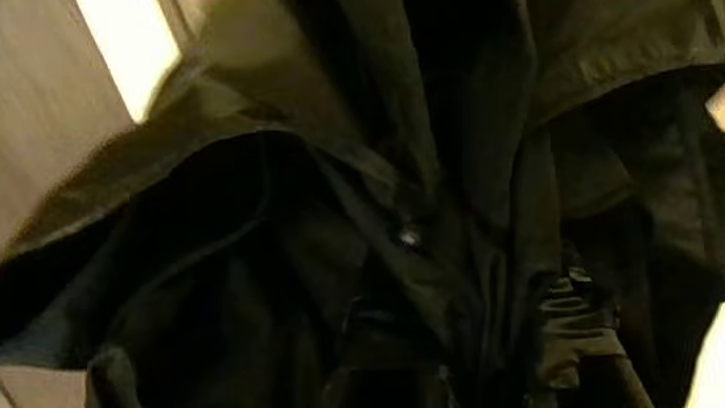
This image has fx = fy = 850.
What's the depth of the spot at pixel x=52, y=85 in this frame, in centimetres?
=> 61.8
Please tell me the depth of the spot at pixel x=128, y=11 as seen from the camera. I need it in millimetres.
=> 223
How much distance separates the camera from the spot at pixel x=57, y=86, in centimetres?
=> 61.8
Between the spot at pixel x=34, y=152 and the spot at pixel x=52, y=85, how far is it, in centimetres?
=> 5.1
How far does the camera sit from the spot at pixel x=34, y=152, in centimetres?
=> 62.6
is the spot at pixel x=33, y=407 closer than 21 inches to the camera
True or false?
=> False.
